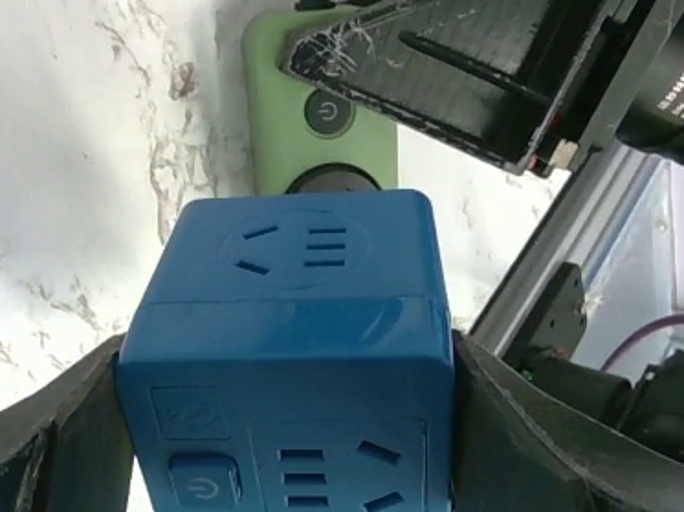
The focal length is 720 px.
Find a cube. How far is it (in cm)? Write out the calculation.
Position in the image: (290, 384)
Endpoints: (116, 381), (453, 381)
Size in the image = 453 - 116 = 337 px
Physical size ≈ 5.6 cm
Distance from the camera = focal length * physical size / size in the image = 720 * 5.6 / 337 = 12.0 cm
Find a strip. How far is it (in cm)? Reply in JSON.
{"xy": [325, 122], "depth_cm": 22.9}
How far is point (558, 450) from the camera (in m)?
0.086
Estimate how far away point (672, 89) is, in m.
0.230
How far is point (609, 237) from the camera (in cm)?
56.0
